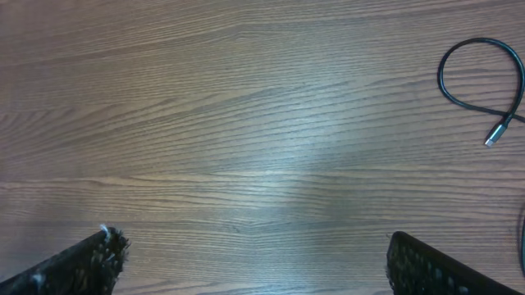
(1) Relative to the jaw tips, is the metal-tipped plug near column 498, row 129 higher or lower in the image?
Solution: Higher.
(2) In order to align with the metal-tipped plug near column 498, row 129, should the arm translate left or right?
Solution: Right.
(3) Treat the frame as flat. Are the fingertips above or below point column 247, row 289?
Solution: Above.
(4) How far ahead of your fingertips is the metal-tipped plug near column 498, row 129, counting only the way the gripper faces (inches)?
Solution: 9.3 in.
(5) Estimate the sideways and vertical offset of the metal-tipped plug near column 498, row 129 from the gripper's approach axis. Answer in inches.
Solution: Right: 11.5 in, down: 1.8 in.
